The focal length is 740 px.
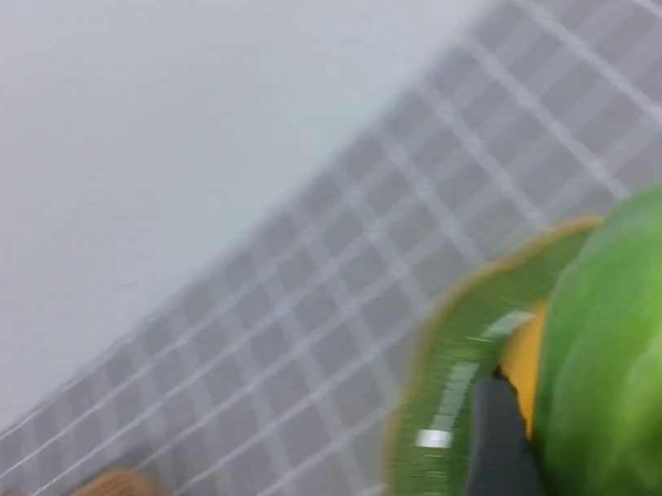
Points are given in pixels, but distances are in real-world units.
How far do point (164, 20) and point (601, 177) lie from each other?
27.7cm

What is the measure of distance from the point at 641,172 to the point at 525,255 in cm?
8.2

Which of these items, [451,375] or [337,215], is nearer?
[451,375]

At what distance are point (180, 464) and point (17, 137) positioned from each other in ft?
0.856

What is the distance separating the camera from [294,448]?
1.659ft

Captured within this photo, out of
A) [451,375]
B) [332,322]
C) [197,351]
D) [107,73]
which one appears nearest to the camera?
[451,375]

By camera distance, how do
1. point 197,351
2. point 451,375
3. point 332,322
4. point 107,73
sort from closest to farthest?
point 451,375
point 107,73
point 332,322
point 197,351

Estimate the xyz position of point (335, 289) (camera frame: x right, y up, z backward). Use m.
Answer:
(0.003, -0.030, -0.544)

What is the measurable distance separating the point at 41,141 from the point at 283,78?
6.26 inches

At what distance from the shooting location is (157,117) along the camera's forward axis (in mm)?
496

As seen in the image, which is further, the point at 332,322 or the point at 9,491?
the point at 9,491

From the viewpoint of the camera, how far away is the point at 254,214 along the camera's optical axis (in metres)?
0.588

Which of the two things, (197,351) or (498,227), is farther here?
(197,351)

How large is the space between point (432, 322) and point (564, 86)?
0.589 feet

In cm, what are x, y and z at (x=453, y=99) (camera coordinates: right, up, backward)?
(9.0, 11.0, -54.4)

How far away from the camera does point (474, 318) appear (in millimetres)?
417

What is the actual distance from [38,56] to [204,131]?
0.115 meters

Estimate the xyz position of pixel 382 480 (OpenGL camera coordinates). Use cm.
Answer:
(3.1, -14.2, -45.4)

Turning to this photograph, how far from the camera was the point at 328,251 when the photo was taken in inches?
22.21

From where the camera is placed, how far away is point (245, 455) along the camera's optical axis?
20.85 inches

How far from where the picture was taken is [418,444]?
40.7cm

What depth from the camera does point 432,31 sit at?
0.527 m

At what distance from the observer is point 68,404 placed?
0.682 meters
